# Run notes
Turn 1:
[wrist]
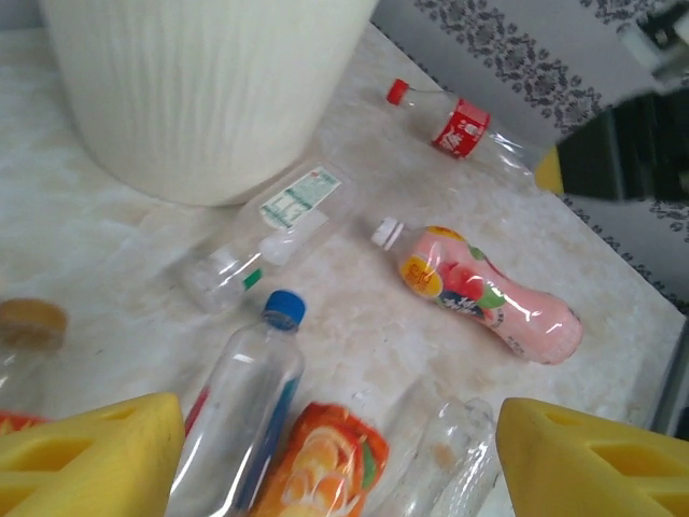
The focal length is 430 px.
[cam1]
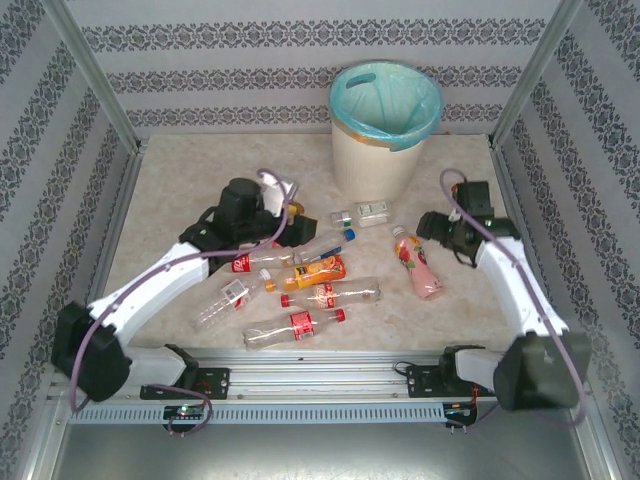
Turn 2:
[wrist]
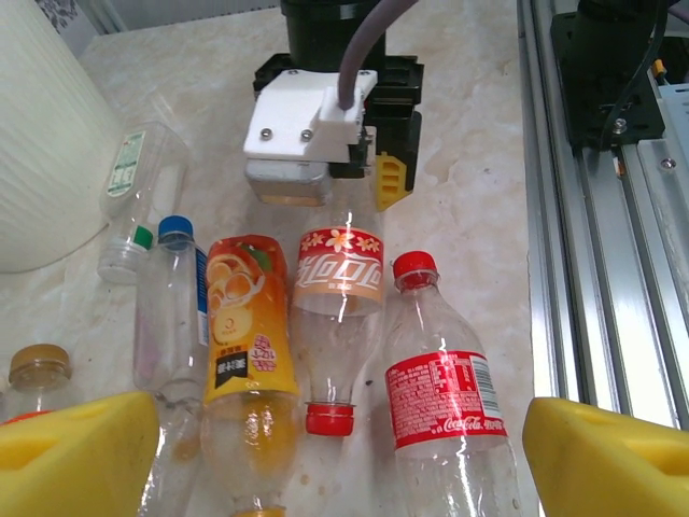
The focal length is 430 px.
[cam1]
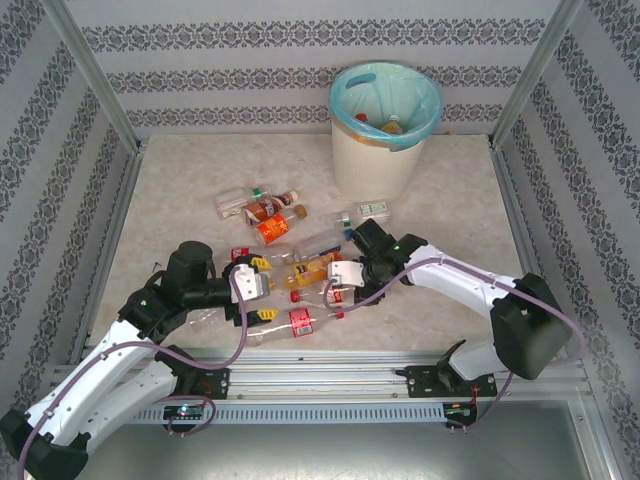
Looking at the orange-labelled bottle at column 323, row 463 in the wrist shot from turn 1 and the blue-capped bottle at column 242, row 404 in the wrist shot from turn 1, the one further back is the blue-capped bottle.
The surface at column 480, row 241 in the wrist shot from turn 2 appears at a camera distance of 33.7 centimeters.
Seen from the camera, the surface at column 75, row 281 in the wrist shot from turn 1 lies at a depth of 31.2 centimeters.
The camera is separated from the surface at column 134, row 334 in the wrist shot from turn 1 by 30.7 centimeters.
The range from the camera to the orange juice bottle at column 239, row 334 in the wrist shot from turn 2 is 27.2 centimeters.
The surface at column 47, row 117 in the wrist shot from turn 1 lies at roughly 37.9 centimeters from the camera.
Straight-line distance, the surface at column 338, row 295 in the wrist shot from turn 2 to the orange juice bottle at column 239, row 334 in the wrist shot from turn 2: 6.9 centimeters.
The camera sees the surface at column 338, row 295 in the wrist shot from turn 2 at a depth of 26.2 centimeters.
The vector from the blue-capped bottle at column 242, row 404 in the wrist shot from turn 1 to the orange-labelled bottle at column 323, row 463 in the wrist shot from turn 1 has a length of 8.7 centimeters.
